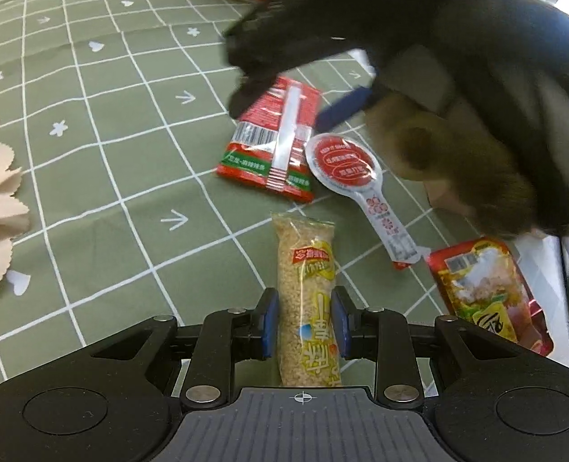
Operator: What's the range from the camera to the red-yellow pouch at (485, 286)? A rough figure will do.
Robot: approximately 227 millimetres
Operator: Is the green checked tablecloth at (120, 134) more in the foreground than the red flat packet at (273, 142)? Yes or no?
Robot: yes
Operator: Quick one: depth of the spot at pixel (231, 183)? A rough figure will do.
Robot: approximately 211 millimetres
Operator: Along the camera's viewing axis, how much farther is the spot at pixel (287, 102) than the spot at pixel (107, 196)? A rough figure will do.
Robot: approximately 80 millimetres
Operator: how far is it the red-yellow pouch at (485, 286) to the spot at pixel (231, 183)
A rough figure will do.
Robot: approximately 205 millimetres
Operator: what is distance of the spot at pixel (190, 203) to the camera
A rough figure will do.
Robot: approximately 193 millimetres
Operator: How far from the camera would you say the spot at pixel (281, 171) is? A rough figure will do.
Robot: approximately 221 millimetres
